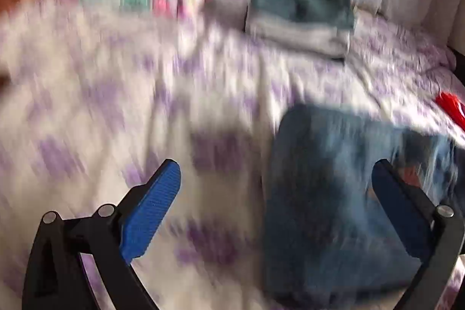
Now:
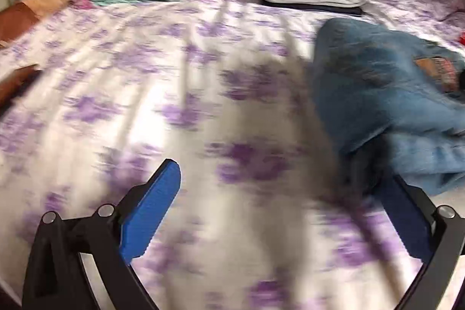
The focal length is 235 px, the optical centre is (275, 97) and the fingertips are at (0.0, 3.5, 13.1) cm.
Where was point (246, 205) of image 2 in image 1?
[200, 285]
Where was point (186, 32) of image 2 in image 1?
[159, 68]
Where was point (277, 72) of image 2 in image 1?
[243, 140]
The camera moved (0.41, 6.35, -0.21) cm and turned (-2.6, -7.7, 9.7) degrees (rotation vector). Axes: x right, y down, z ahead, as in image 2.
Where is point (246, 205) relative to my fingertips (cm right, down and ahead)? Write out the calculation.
Match in image 1: (200, 285)
Lens distortion: too large to triangulate
Depth ~ 12.3 cm
Right of the camera ~ -1.6 cm
Down from the camera ~ 6.1 cm
Offset = (right, down, depth) - fingertips = (-1.6, 6.1, 12.3) - (0.0, 3.5, 13.1) = (-1.6, 2.6, -0.8) cm
Between the fingers? no
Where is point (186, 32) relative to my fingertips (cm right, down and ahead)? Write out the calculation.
Match in image 1: (159, 68)
Lens distortion: too large to triangulate
Depth ~ 30.6 cm
Right of the camera ~ -12.6 cm
Down from the camera ~ -9.2 cm
Offset = (right, down, depth) - fingertips = (-12.6, -9.2, 30.6) - (0.0, 3.5, 13.1) = (-12.6, -12.7, 17.5) cm
Between the fingers? no
